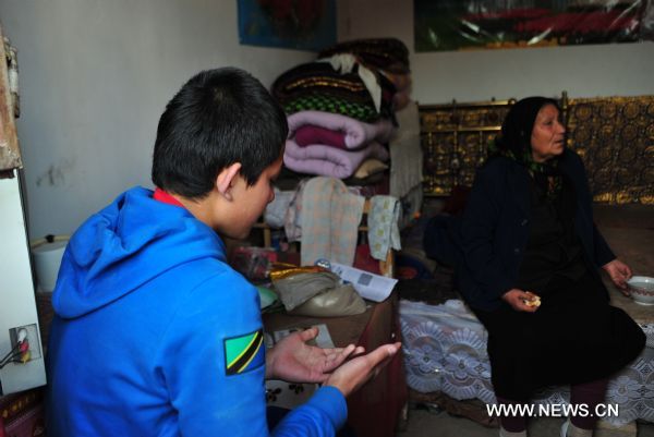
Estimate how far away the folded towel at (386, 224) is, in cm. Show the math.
Opposite edges: (384, 195), (383, 261)
Real size ~ 27.6 cm
Size in the image = sqrt((384 - 383)**2 + (261 - 195)**2) = 66 px
Focal length ~ 540 px
Depth = focal length * real size / size in the image = 540 * 27.6 / 66 = 225.8 cm
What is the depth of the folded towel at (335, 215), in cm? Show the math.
Opposite edges: (331, 178), (331, 262)
Real size ~ 36.7 cm
Size in the image = 262 - 178 = 84 px
Depth = focal length * real size / size in the image = 540 * 36.7 / 84 = 235.9 cm
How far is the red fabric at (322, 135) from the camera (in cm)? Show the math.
Opposite edges: (292, 134), (344, 138)
Real size ~ 25.4 cm
Size in the image = sqrt((344 - 292)**2 + (138 - 134)**2) = 52 px
Depth = focal length * real size / size in the image = 540 * 25.4 / 52 = 263.8 cm
